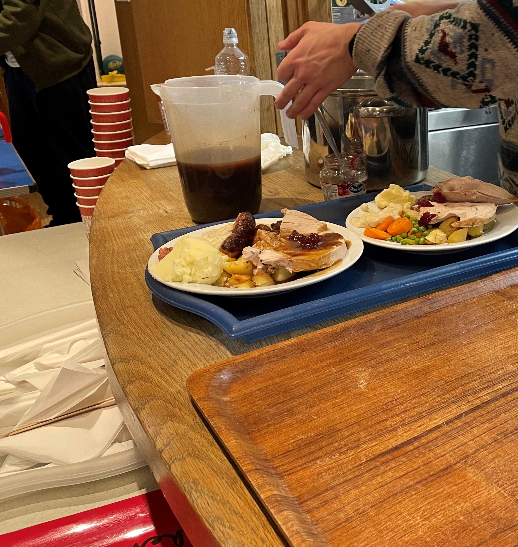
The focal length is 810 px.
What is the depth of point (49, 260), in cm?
164.6
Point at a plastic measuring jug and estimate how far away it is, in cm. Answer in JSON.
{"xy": [218, 141], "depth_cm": 127.7}
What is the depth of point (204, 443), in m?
0.88
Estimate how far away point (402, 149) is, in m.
1.41
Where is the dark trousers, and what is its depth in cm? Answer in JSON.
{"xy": [51, 134], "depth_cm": 323.5}
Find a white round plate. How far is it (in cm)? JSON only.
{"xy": [271, 289], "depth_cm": 102.3}
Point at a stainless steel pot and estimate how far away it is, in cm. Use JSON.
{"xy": [370, 135], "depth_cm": 138.9}
